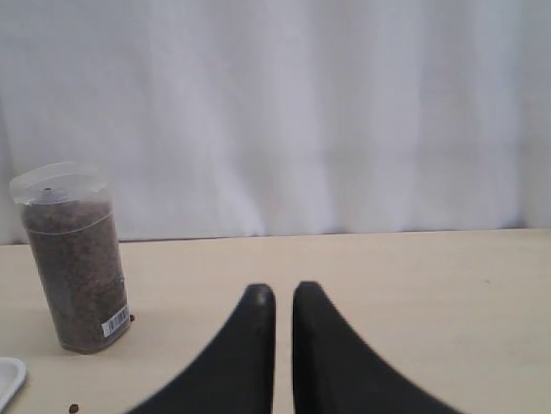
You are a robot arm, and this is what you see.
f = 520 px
Question: Length of the straight line joining the spot at pixel <62, 59> and the spot at pixel <348, 364> in meters? Just the number.
Answer: 0.652

Question: Depth reading at the spot at pixel <218, 316> in meters? Just the number.
Answer: 0.543

Question: Between the spot at pixel <400, 111> and the spot at pixel <287, 145>, how far is it in meters? Just the number.
Answer: 0.145

Question: Please compute the straight-line distance between the spot at pixel <109, 71> and the spot at pixel <245, 261>. In meters, please. Just the number.
Answer: 0.288

Question: how far away is the spot at pixel <245, 261> from the camera in this shot
In meters, please. Just the number.
Answer: 0.655

Question: So how far away from us is the spot at pixel <287, 145> in this picture in meters? Just the number.
Answer: 0.666

